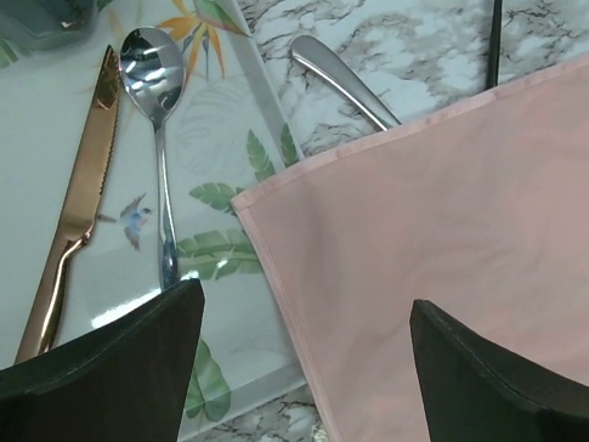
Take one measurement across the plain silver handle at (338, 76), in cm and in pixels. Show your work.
Real span: about 8.4 cm
Opposite edges: (294, 40), (396, 125)
Span in pixels = sqrt((396 - 294)^2 + (125 - 40)^2) = 133 px
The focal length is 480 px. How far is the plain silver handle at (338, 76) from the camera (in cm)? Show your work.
Distance from the camera = focal length * real span / span in pixels = 480 * 8.4 / 133 = 30.3 cm
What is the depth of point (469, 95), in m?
0.315
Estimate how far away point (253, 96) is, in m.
0.296
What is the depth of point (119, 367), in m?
0.099
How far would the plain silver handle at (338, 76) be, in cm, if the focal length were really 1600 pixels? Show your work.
Distance from the camera = focal length * real span / span in pixels = 1600 * 8.4 / 133 = 101.1 cm
